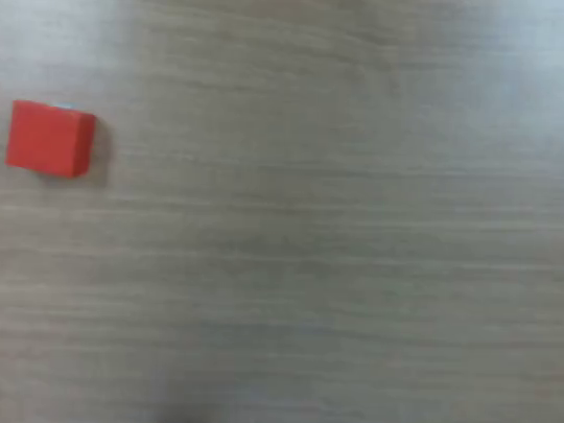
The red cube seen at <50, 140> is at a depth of 0.246 metres.
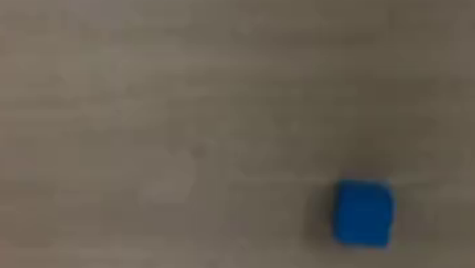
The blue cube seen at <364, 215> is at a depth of 0.382 metres.
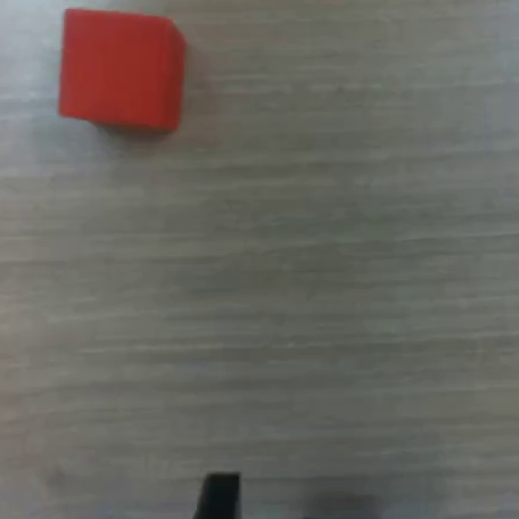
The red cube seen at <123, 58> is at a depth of 0.168 metres.
